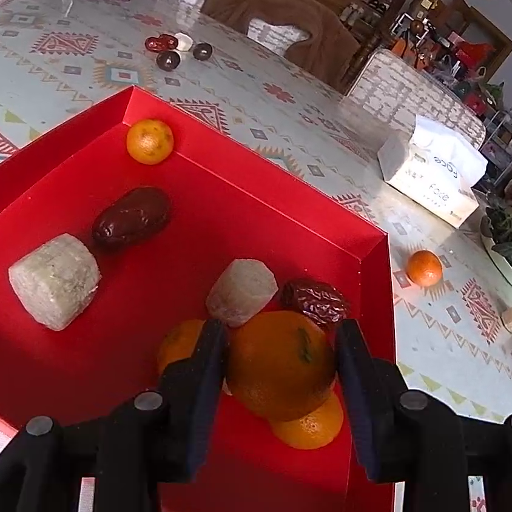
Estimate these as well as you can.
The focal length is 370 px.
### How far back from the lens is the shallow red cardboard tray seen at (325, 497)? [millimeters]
147 mm

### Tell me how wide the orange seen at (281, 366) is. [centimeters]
3 cm

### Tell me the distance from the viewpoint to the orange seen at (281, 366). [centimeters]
10 cm

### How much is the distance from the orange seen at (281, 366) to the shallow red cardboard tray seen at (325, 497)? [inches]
4 in

